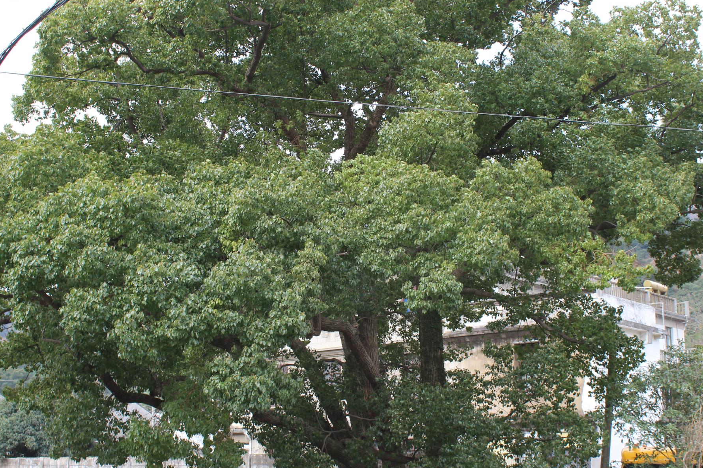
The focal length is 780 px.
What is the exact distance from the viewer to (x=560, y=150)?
14.4 metres

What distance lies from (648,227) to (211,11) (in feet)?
27.3

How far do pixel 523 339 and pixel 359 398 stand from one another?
26.2ft

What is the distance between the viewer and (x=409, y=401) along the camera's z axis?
13664mm

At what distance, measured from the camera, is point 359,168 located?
42.9 ft

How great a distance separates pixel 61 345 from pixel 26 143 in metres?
3.38

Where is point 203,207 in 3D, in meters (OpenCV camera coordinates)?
(-2.26, -0.41, 12.02)

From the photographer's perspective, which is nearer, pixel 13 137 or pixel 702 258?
pixel 13 137

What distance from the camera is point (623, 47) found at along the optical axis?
13680 millimetres

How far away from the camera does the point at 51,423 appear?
14.0 m

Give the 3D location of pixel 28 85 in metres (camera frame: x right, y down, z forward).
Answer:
(-6.16, -2.85, 15.16)

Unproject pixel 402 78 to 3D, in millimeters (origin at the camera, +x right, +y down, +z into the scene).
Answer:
(958, -2916, 14592)

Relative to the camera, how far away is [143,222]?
11549 millimetres

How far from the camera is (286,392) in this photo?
11.2 metres

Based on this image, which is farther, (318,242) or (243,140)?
(243,140)

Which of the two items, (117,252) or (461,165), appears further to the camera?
(461,165)

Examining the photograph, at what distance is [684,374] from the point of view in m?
14.3

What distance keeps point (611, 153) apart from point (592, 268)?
99.5 inches

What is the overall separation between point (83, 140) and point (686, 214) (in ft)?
38.2

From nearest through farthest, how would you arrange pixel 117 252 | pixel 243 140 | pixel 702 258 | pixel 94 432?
pixel 117 252
pixel 94 432
pixel 243 140
pixel 702 258

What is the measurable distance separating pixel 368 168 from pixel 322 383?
17.5 feet

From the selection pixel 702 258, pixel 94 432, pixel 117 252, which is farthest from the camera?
pixel 702 258

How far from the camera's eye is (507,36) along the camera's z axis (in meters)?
17.1
